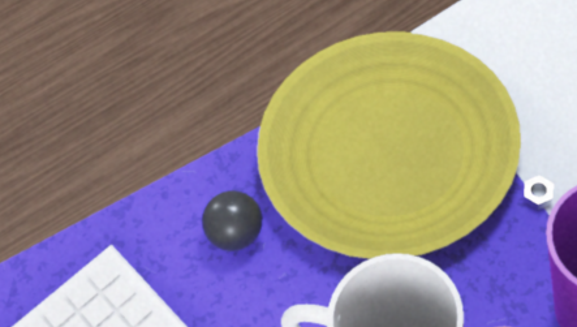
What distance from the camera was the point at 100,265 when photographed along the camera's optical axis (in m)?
0.711

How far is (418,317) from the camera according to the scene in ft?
2.120

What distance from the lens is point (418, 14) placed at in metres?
1.848

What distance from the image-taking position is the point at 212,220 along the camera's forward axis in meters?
0.688

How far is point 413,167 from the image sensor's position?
0.722 m

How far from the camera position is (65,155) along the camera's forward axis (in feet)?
5.967

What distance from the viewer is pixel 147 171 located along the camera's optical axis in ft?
5.817

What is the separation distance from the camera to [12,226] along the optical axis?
176.3cm

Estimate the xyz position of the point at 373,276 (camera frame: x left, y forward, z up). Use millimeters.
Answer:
(-50, 587, -67)

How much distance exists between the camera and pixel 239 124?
1.791m
